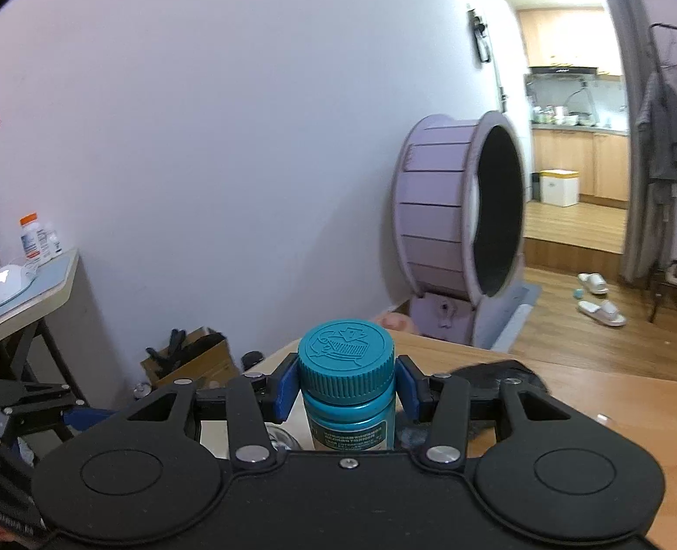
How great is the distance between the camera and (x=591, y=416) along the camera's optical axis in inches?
9.39

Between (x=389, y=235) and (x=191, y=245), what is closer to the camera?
(x=191, y=245)

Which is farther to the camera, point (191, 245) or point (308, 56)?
point (308, 56)

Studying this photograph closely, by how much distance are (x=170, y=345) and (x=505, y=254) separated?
4.721 ft

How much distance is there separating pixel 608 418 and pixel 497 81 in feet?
7.91

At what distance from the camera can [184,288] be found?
75.8 centimetres

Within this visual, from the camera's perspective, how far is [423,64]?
1.23m

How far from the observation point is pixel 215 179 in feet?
2.48

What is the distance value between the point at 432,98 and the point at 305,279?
1.05 metres

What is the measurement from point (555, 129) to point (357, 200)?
2.65 meters

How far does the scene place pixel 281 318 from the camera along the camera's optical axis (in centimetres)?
99.1

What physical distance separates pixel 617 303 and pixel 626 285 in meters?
0.26

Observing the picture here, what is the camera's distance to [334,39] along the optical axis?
887 millimetres

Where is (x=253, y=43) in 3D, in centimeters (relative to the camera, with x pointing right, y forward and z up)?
(-24.2, 71.5, 64.7)

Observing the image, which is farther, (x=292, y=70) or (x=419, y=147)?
(x=419, y=147)

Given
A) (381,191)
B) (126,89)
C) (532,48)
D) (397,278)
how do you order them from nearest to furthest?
(126,89), (381,191), (397,278), (532,48)

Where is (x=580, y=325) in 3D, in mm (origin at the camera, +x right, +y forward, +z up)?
(1043, 1104, -214)

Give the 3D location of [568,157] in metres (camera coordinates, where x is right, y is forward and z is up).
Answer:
(2.184, 2.392, 1.144)

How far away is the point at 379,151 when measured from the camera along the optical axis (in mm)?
1144

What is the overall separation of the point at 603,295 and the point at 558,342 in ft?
1.74

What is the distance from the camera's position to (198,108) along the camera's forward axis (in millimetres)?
674

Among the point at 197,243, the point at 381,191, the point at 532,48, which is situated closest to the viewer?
the point at 197,243

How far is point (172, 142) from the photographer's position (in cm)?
65.5
